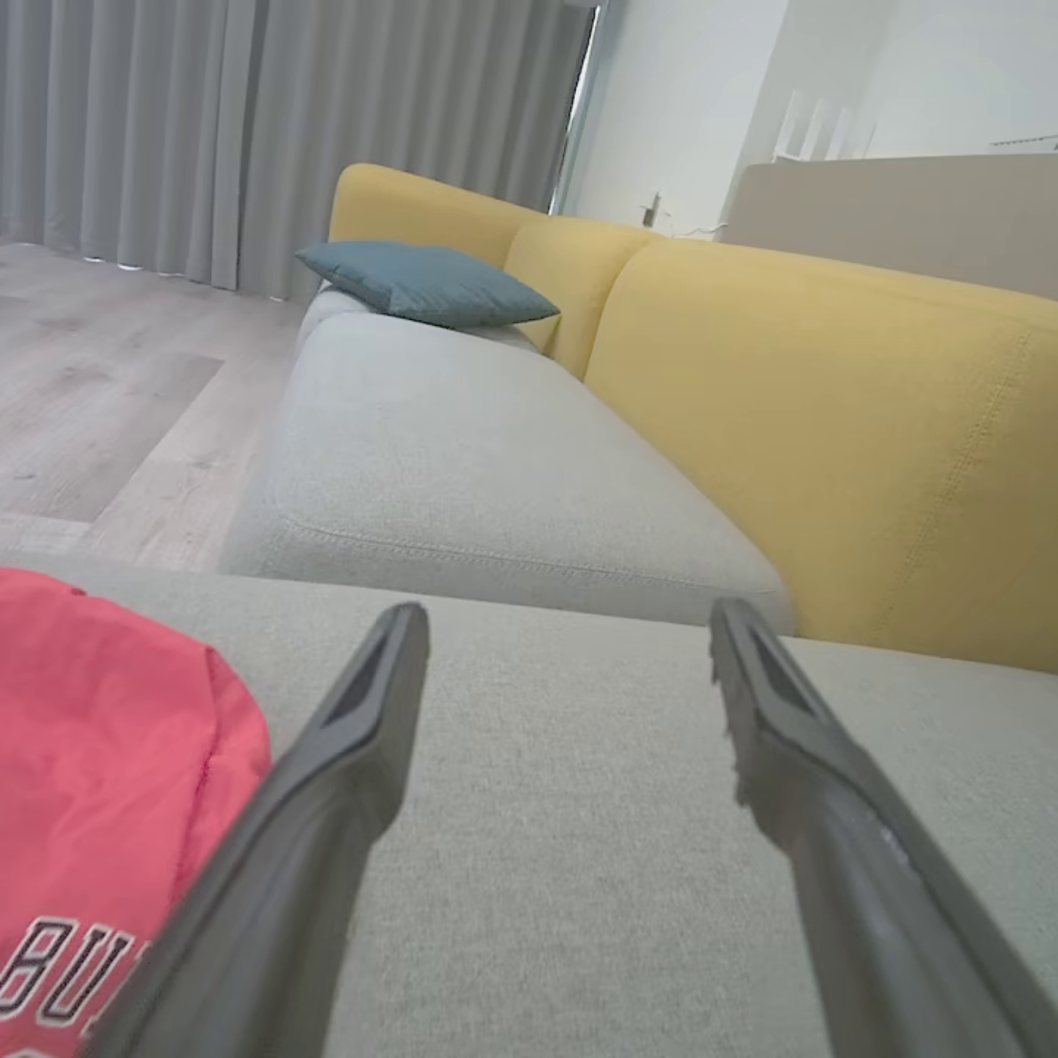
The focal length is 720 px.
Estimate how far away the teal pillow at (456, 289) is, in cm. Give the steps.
Physical size ≈ 64.2 cm
Endpoints: (298, 258), (556, 309)
Apparent size = √((556 - 298)² + (309 - 258)²) = 263 px
Distance from the camera = focal length × physical size / apparent size = 720 × 64.2 / 263 = 175.8 cm
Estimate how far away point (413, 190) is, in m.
2.619
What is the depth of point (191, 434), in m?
1.589
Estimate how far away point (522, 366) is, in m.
1.376
